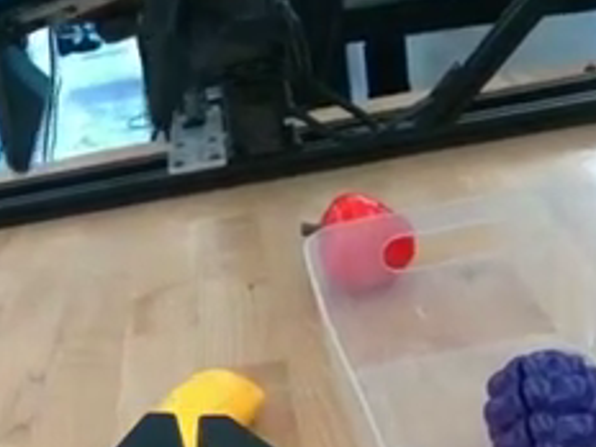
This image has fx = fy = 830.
Give the depth of point (366, 314) relative to the camera. Roughly is fine. Answer: 496 mm.
If I'm looking through this camera, how far away is point (540, 181)? Roughly is fine. Answer: 644 mm.
Depth estimate for point (484, 258), please. Roughly is fine. Answer: 515 mm.
